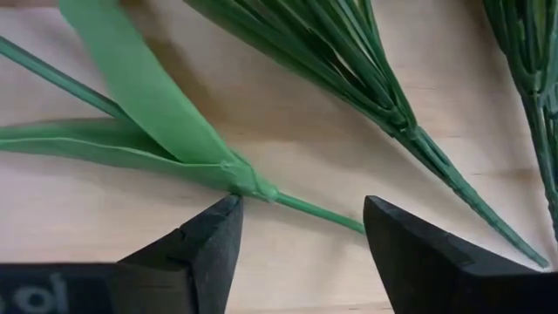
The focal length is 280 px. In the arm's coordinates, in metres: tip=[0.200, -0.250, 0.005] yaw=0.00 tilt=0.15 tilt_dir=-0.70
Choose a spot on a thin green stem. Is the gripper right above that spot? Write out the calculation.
Thin green stem: at (318, 214)
Spot straight below the gripper: (304, 201)
Gap right in the image ~ 0.006 m
Gap up in the image ~ -0.007 m
Image right, in the arm's axes = (cos(yaw), sin(yaw)) = (cos(0.00), sin(0.00)) = (1.000, 0.000)
Image up, in the arm's axes = (-sin(yaw), cos(yaw)) = (0.000, 1.000)
Move = gap right * image right + gap up * image up = 0.006 * (1.000, 0.000) + (-0.007) * (0.000, 1.000) = (0.006, -0.007) m
New position = tip + move = (0.200, -0.250) + (0.006, -0.007) = (0.206, -0.257) m
Distance to move = sqrt(0.006**2 + (-0.007)**2) = 0.009 m
Lined up (within 0.02 m)? 0.009 < 0.02, so yes
